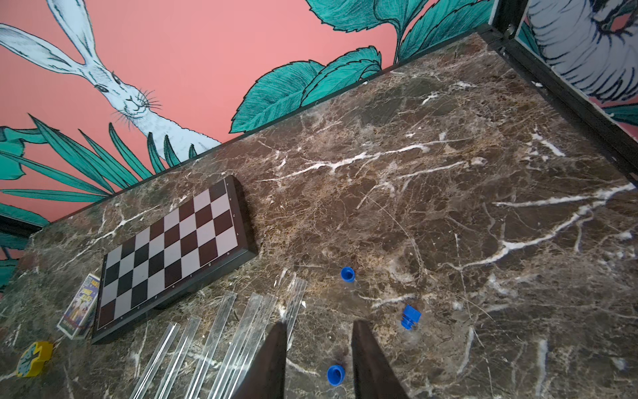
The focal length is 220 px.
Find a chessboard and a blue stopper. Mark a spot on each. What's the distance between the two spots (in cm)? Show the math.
Chessboard: at (191, 247), depth ≈ 34.5 cm
Blue stopper: at (335, 371), depth ≈ 23.1 cm
Offset across the image ≈ 23.5 cm
Depth offset = 34.5 − 23.1 = 11.4 cm
Straight-line distance = √(offset across the image² + depth offset²) = √(23.5² + 11.4²) = 26.1 cm
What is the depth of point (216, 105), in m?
0.446
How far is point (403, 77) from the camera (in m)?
0.386
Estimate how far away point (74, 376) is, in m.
0.354
